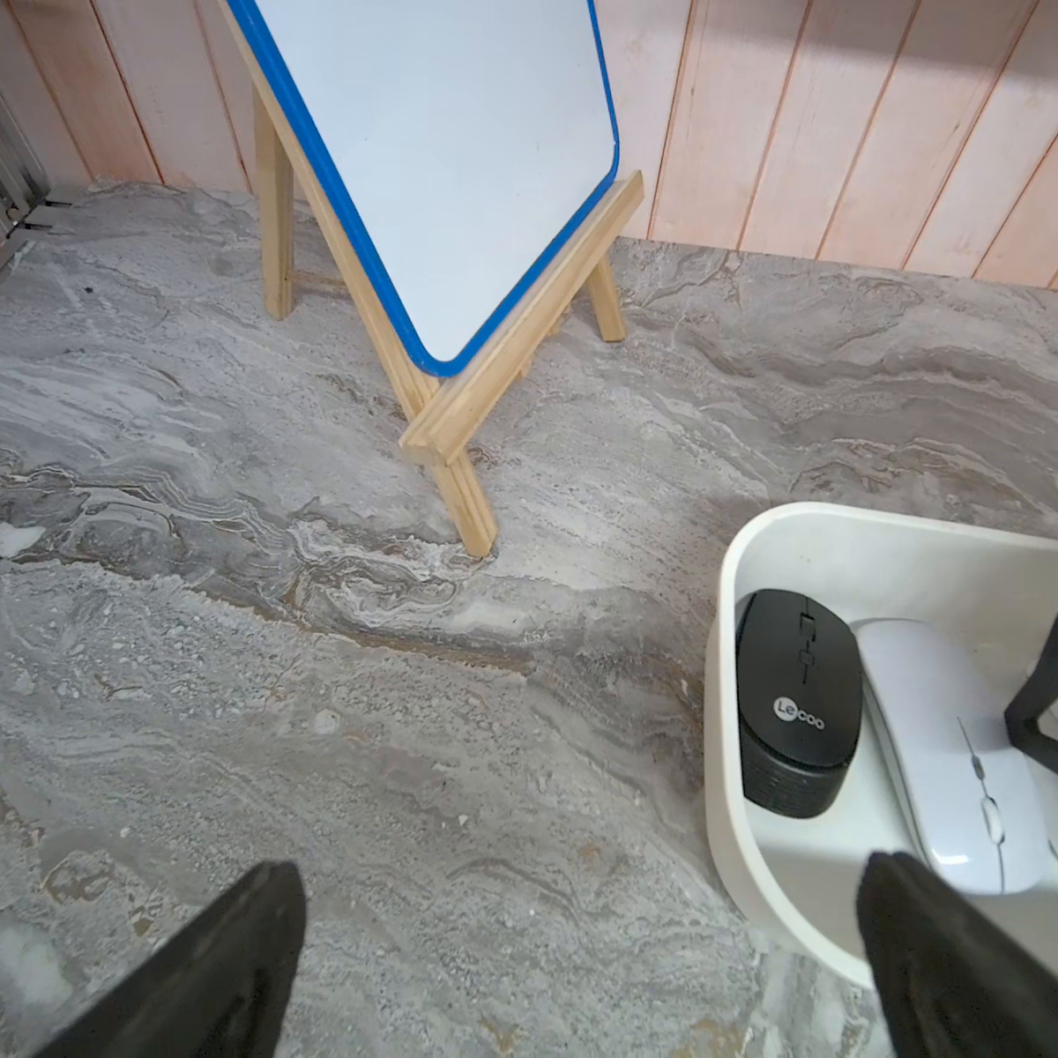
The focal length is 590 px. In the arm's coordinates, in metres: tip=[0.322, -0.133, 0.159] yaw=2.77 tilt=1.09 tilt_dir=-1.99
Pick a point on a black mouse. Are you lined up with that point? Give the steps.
Black mouse: pixel (793, 696)
Where the gripper would land if lowered vertically: (540, 939)
Error right in the picture ≈ 0.098 m
Error up in the picture ≈ 0.077 m
Picture right, in the arm's axes = (cos(yaw), sin(yaw)) = (cos(2.77), sin(2.77)) = (-0.932, 0.363)
Picture up, in the arm's axes = (-sin(yaw), cos(yaw)) = (-0.363, -0.932)
Move = error right × picture right + error up × picture up = 0.098 × (-0.932, 0.363) + 0.077 × (-0.363, -0.932) = (-0.119, -0.036) m
New position = tip + move = (0.322, -0.133) + (-0.119, -0.036) = (0.203, -0.169) m
Length of the move = √((-0.119)² + (-0.036)²) = 0.124 m
Lined up (within 0.02 m)? 0.124 ≥ 0.02, so no
